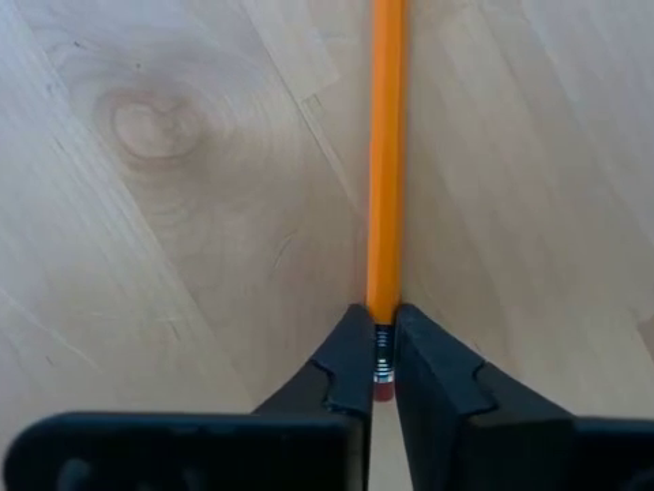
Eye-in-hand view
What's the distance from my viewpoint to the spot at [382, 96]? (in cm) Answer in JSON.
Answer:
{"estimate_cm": 8.7}
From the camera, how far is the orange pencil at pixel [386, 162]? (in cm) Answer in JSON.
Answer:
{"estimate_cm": 8.9}
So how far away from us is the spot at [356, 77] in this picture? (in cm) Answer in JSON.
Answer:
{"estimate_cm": 8.9}
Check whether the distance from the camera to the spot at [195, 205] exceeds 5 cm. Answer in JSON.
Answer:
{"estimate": true}
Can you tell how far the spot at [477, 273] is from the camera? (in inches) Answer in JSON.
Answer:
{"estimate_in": 3.7}
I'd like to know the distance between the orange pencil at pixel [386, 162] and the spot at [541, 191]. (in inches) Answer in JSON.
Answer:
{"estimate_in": 1.3}
